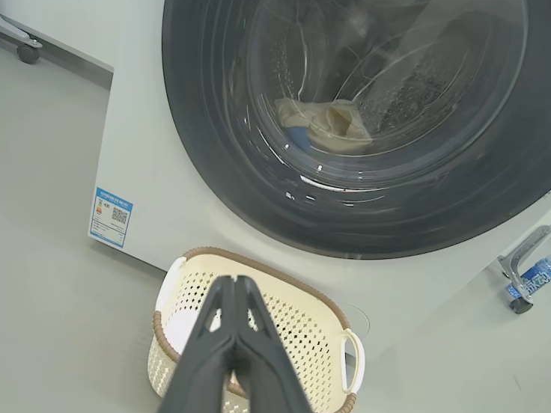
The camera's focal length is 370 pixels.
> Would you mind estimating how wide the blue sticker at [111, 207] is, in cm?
6 centimeters
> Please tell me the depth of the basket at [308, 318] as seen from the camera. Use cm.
60 centimeters
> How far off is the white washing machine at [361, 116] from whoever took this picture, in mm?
505 millimeters
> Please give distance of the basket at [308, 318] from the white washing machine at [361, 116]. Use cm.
32 centimeters
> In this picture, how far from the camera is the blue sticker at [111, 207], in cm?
60 centimeters
